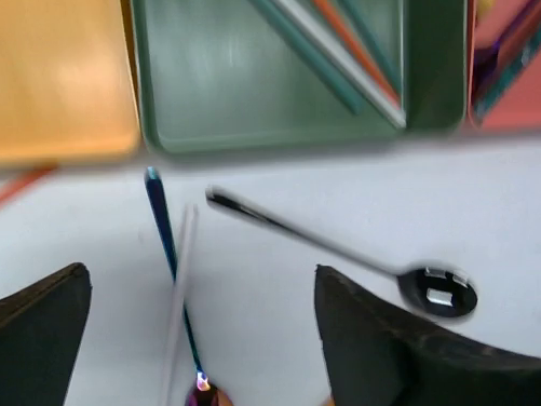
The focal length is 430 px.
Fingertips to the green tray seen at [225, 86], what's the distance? 0.170 m.
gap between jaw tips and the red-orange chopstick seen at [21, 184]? 0.184 m.
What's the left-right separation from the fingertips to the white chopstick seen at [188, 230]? 0.014 m left.
